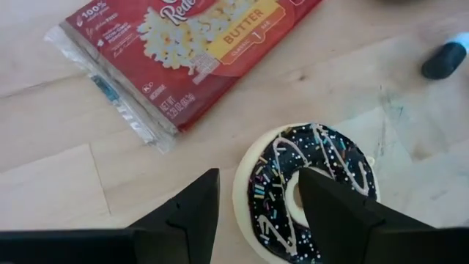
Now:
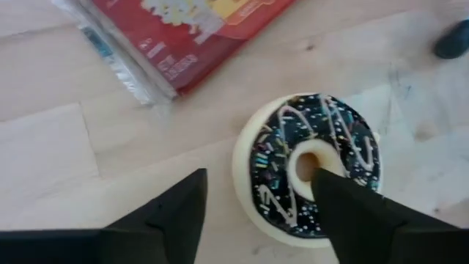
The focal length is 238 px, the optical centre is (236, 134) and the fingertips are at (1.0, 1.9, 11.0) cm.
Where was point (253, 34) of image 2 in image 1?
[246, 71]
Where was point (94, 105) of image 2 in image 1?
[102, 145]
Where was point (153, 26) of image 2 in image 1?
[155, 71]
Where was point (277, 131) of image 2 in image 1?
[273, 163]
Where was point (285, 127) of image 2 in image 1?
[280, 158]
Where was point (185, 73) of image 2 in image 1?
[185, 111]
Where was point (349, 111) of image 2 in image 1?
[341, 138]
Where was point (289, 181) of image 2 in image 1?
[287, 210]
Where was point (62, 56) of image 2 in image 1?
[74, 103]
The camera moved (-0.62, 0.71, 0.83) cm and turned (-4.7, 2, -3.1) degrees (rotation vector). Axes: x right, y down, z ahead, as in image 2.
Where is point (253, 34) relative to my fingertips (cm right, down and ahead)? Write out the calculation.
Match in image 1: (246, 71)
Lens distortion: small
Corrected for the turn = (246, 71) rotated by (4.7, -2, 3.1) degrees = (242, 50)
Disparity in y = 50 - 34 = 16 px
Pixels from centre = 50 - 134 = -84 px
Depth = (focal length × move down - pixels from centre × move ahead) / disparity = (238 × 0.71 - (-84) × 0.83) / 16 = (168.98 - (-69.72)) / 16 = 238.7 / 16 = 14.9 cm
Right of the camera = (x - centre x) × depth / focal length = (253 - 236) × 14.9 / 238 = 1.1 cm
Down from the camera = (y - centre y) × depth / focal length = (34 - 134) × 14.9 / 238 = -6.3 cm
From the fingertips = (right, down, depth) - fingertips = (1.1, -6.3, 14.9) - (1.0, 1.9, 11.0) = (0.1, -8.2, 3.9) cm
Between the fingers? no
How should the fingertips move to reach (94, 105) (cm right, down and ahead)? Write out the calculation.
Match in image 1: (102, 145)
Lens distortion: small
Corrected for the turn = (102, 145) rotated by (4.7, -2, 3.1) degrees = (91, 118)
Disparity in y = 118 - 105 = 13 px
Pixels from centre = 118 - 134 = -16 px
Depth = (focal length × move down - pixels from centre × move ahead) / disparity = (238 × 0.71 - (-16) × 0.83) / 13 = (168.98 - (-13.28)) / 13 = 182.26 / 13 = 14.0 cm
Right of the camera = (x - centre x) × depth / focal length = (94 - 236) × 14.0 / 238 = -8.4 cm
Down from the camera = (y - centre y) × depth / focal length = (105 - 134) × 14.0 / 238 = -1.7 cm
From the fingertips = (right, down, depth) - fingertips = (-8.4, -1.7, 14.0) - (1.0, 1.9, 11.0) = (-9.4, -3.6, 3.0) cm
Between the fingers? no
